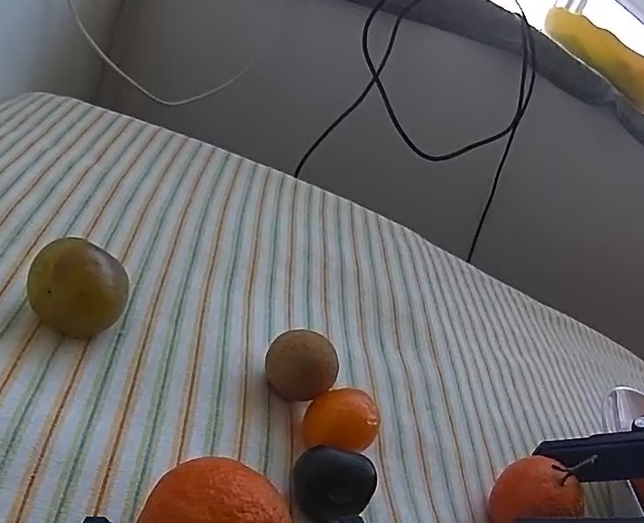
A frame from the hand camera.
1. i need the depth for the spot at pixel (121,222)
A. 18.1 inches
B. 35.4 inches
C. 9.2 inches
C. 9.2 inches
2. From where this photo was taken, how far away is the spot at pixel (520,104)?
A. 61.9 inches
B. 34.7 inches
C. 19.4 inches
C. 19.4 inches
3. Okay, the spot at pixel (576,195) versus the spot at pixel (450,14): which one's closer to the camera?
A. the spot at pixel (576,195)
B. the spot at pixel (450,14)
B. the spot at pixel (450,14)
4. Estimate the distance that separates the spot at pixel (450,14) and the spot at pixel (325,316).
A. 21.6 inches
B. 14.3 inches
B. 14.3 inches
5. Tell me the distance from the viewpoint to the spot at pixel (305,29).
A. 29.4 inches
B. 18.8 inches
B. 18.8 inches
